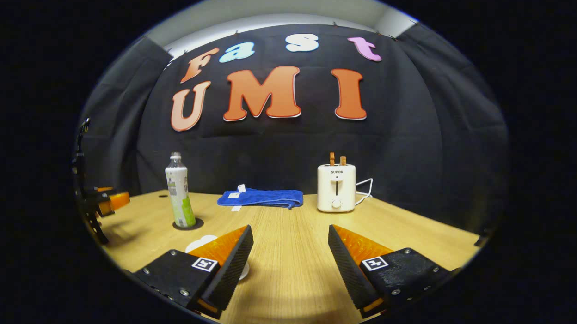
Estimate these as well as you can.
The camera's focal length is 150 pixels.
[request] In terms of distance from the camera, does the spot at x=235, y=220 exceed the spot at x=212, y=156?
[reply] No
[request] How far do you reckon the spot at x=267, y=155 is from the spot at x=288, y=171? A rough figure will do.
[reply] Roughly 14 cm
[request] Compared to the spot at x=178, y=201, how much farther from the lens is the spot at x=288, y=171? A rough figure will do.
[reply] Roughly 43 cm
[request] How far is the spot at x=200, y=155 from me, looking through this camera? A rough figure will do.
[reply] Roughly 73 cm
[request] Distance of the spot at x=267, y=155 from the lens? A rough figure will do.
[reply] Roughly 71 cm
[request] In this picture, how far from the camera is the spot at x=288, y=193? A rough figure will do.
[reply] Roughly 65 cm
[request] how far is it the spot at x=178, y=201 to the spot at x=235, y=220
A rough figure will do.
[reply] Roughly 19 cm
